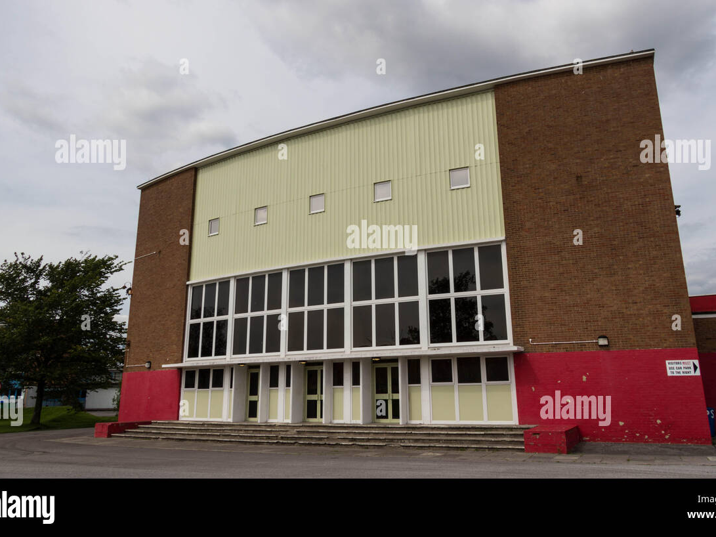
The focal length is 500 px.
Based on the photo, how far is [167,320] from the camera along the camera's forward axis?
20922 mm

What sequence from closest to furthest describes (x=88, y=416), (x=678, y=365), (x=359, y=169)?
1. (x=678, y=365)
2. (x=359, y=169)
3. (x=88, y=416)

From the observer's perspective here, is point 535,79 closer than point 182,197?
Yes

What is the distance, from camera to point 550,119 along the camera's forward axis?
46.7 ft

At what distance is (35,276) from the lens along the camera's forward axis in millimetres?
27996

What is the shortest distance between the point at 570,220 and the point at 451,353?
4.88 m

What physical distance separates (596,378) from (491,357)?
108 inches

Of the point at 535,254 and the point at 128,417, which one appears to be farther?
the point at 128,417

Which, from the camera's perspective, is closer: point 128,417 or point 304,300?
point 304,300

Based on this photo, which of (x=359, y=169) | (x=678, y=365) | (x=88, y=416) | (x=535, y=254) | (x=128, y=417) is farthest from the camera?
(x=88, y=416)

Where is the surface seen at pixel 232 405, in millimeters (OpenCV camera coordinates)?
(-4519, 4952, 18273)

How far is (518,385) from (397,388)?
383 centimetres

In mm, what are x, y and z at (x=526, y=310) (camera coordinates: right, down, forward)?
(4585, 1154, 13379)

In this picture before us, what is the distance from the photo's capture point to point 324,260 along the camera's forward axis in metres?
16.8

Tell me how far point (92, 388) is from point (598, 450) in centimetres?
2549

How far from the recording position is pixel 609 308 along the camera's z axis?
12.5m

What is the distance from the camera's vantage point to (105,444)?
16493 millimetres

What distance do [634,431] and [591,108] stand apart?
870 centimetres

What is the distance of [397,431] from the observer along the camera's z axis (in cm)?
1392

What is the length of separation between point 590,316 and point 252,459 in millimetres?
9084

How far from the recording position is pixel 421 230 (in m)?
15.3

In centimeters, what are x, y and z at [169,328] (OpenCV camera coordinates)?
(-764, 244, 2068)

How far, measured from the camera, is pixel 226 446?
15329 millimetres
